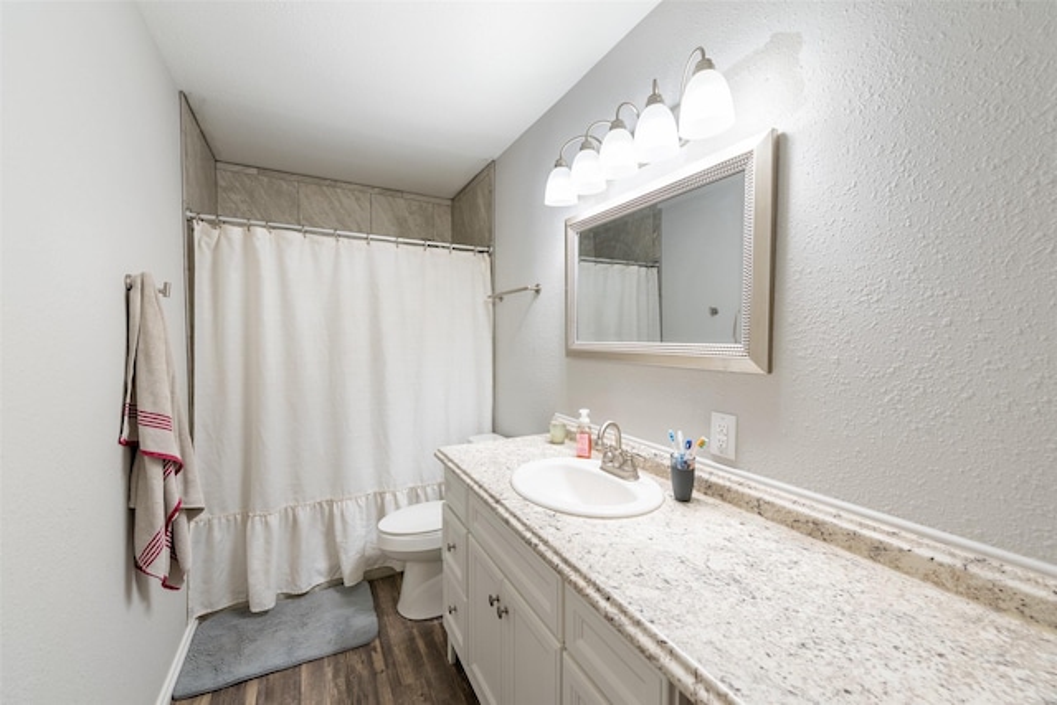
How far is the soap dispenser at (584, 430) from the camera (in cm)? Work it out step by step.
Endpoints: (583, 408), (583, 458)
Real size ≈ 18.3 cm
Apparent size = 458 - 408 = 50 px
Focal length ≈ 420 px
Depth = focal length × real size / apparent size = 420 × 18.3 / 50 = 153.7 cm
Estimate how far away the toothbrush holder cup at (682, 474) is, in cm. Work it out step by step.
Endpoints: (682, 452), (682, 503)
Real size ≈ 13.2 cm
Apparent size = 503 - 452 = 51 px
Depth = focal length × real size / apparent size = 420 × 13.2 / 51 = 108.7 cm
